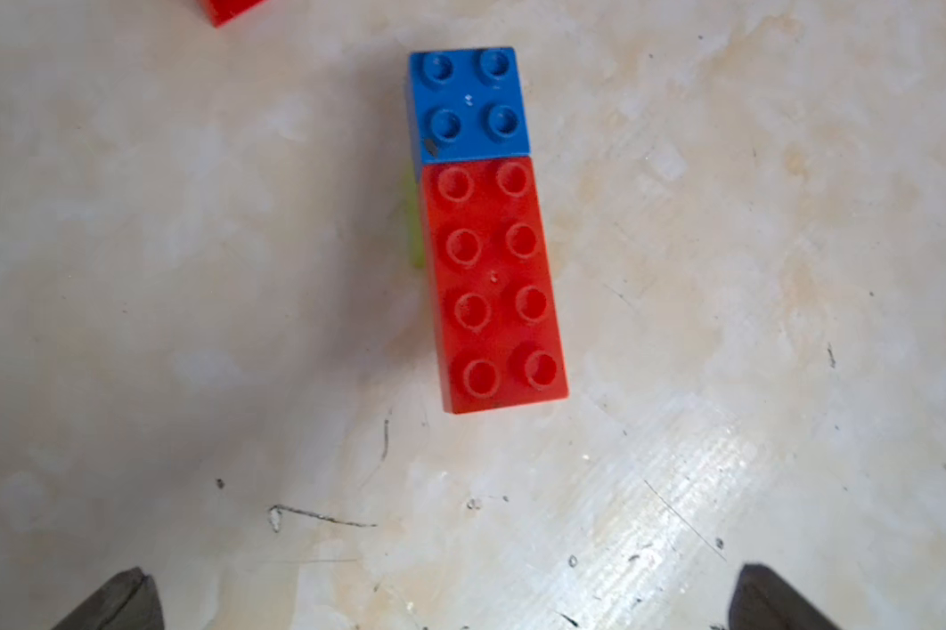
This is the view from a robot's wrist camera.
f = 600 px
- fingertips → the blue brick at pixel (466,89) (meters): 0.125
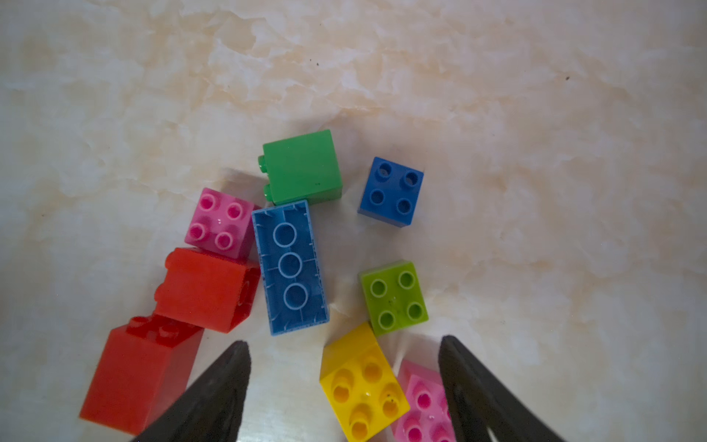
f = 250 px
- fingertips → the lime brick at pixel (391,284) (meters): 0.055
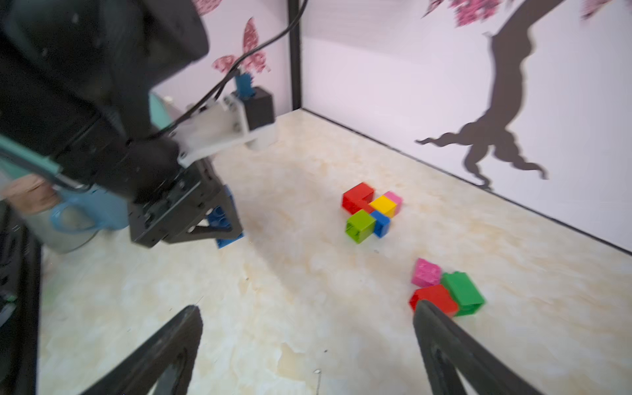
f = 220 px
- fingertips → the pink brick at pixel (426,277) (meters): 0.278
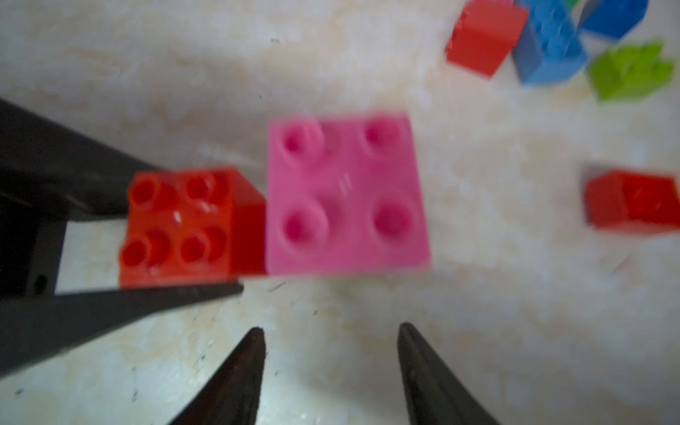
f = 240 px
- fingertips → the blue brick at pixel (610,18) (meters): 0.303
